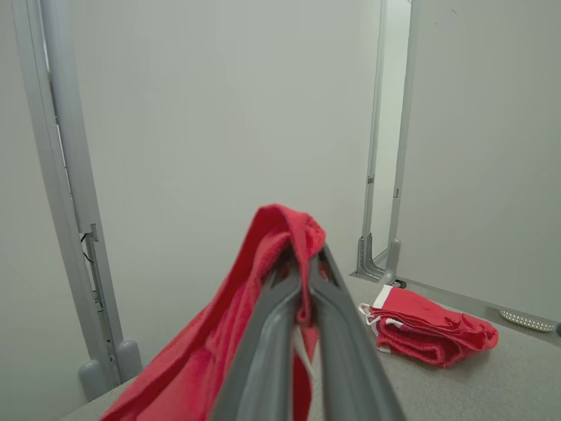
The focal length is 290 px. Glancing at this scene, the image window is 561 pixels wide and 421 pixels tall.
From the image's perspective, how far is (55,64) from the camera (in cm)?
47.4

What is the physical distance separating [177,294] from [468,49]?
0.98 metres

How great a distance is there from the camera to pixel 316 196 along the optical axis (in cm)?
98.4

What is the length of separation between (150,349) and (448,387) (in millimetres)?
611

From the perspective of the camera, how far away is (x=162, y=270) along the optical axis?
2.141ft

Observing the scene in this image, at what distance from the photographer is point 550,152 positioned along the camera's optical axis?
635mm

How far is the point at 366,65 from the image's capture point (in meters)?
1.05

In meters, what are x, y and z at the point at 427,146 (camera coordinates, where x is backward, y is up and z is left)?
(-0.843, 0.197, -0.449)

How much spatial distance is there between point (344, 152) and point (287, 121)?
309 mm

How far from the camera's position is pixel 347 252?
3.897 ft

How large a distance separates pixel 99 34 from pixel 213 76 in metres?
0.22

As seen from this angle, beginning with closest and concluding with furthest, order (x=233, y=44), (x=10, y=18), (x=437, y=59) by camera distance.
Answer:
(x=10, y=18)
(x=233, y=44)
(x=437, y=59)

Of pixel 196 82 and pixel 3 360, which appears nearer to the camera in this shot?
pixel 3 360

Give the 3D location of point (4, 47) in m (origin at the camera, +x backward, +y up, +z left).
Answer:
(-0.427, 0.229, 0.387)

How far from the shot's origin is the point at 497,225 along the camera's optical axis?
74.2 cm

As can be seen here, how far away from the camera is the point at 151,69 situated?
0.57 metres

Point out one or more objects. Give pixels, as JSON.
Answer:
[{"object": "red cloth", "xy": [210, 345]}]
